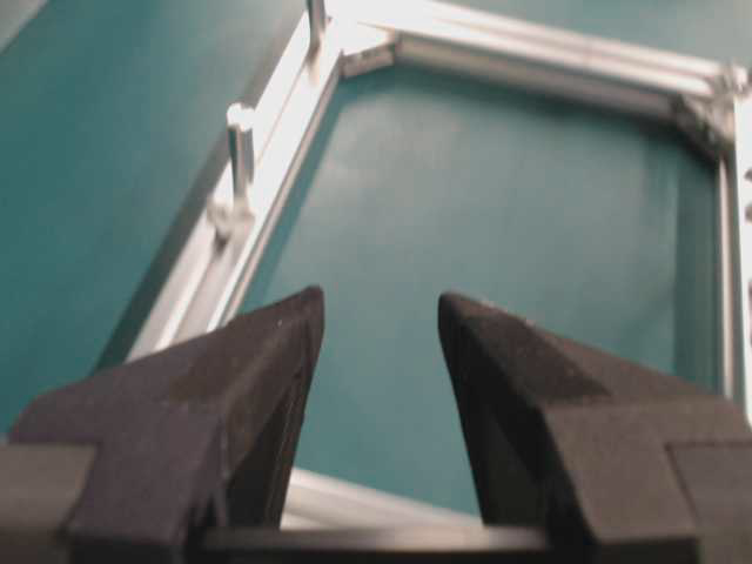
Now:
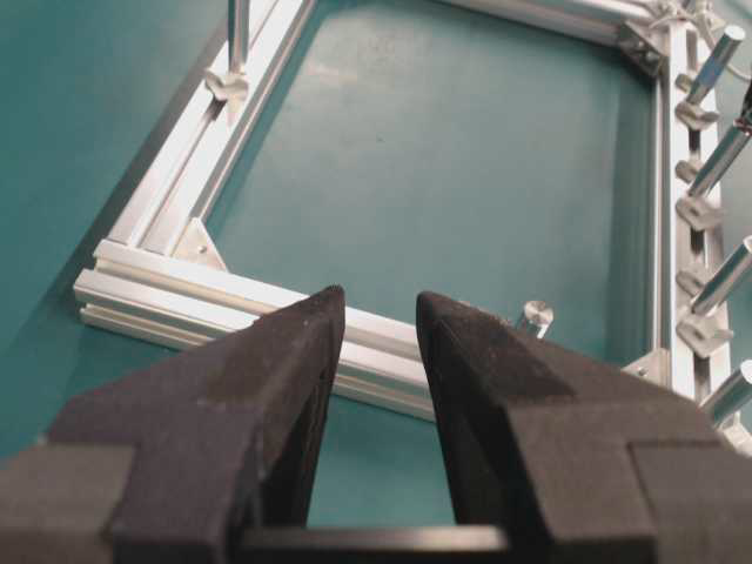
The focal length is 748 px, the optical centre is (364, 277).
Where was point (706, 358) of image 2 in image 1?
out of view
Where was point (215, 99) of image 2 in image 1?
[218, 235]
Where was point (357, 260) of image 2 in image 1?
[384, 419]
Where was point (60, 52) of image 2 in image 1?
[53, 171]
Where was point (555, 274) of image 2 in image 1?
hidden
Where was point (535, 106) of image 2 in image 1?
[582, 204]
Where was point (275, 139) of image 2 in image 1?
[289, 266]
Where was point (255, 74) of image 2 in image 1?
[264, 196]
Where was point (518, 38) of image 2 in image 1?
[560, 117]
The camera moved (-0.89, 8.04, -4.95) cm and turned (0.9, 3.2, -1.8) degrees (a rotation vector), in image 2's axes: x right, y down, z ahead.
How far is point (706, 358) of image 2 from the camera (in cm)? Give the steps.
In image 1: out of view, so can't triangulate
Estimated depth ≈ 35.5 cm
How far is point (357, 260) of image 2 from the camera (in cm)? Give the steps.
In image 1: (384, 419)
Lens distortion: small
Corrected for the turn = (384, 419) rotated by (-0.9, -3.2, 1.8) degrees = (338, 431)
Shift in y = 431 - 260 = 171 px
Pixels from centre = 431 - 277 = 154 px
Depth = (focal length × move down - pixels from centre × move ahead) / shift = (748 × 8.04 - 154 × (-4.95)) / 171 = (6013.92 - (-762.3)) / 171 = 6776.22 / 171 = 39.6 cm
